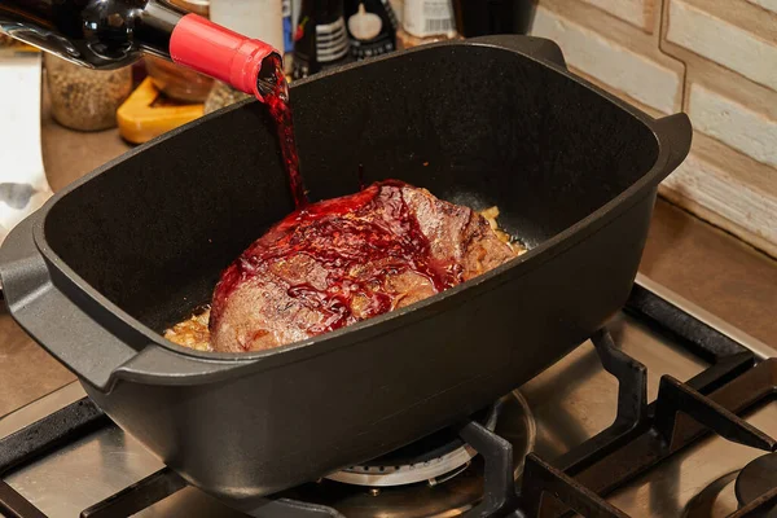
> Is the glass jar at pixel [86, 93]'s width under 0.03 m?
no
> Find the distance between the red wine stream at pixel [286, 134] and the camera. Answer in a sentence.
It's roughly 1.135 m from the lens.
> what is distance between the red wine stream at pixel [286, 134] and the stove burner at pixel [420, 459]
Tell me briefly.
Looks like 0.224 m.
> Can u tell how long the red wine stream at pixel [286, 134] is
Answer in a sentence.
It measures roughly 0.094 m.
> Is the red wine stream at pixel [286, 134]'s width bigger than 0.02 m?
no
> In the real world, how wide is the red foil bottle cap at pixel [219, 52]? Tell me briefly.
roughly 0.028 m
